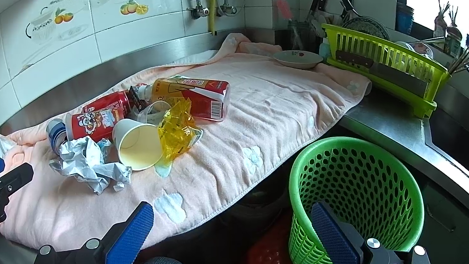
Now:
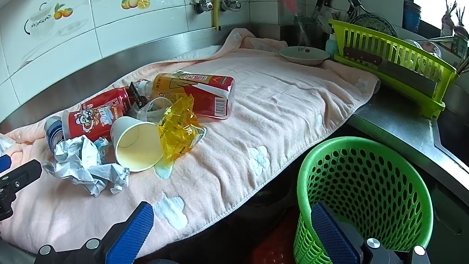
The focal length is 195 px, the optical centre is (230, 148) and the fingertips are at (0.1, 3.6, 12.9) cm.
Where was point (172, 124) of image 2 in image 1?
[171, 126]
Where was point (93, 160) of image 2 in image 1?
[96, 160]
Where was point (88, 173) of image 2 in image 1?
[93, 171]
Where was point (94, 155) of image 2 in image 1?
[97, 154]
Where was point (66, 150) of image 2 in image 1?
[72, 150]
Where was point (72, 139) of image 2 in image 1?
[76, 140]
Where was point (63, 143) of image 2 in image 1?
[68, 143]
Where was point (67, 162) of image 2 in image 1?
[73, 160]
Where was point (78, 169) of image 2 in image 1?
[84, 167]
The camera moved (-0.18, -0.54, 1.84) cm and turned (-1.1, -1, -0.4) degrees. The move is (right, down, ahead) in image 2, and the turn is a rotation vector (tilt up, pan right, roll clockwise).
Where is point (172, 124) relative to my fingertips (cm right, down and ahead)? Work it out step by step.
Same point in image 1: (171, 126)
Lens distortion: small
Without the rotation = (171, 126) rotated by (1.1, 1, 0.4) degrees = (175, 122)
Shift in x = 175 - 172 = 3 px, too small to triangulate
Depth by eye ~ 24.4 cm
Right of the camera ~ -7.5 cm
Down from the camera ~ -3.1 cm
From the fingertips = (right, down, depth) - fingertips = (-7.5, -3.1, 24.4) - (0.1, 3.6, 12.9) = (-7.6, -6.7, 11.5) cm
Between the fingers? no
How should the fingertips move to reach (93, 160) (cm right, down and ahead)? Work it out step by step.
Same point in image 1: (96, 160)
Lens distortion: too large to triangulate
Depth by eye ~ 20.5 cm
Right of the camera ~ -17.6 cm
Down from the camera ~ 1.6 cm
From the fingertips = (right, down, depth) - fingertips = (-17.6, 1.6, 20.5) - (0.1, 3.6, 12.9) = (-17.7, -2.0, 7.6) cm
Between the fingers? no
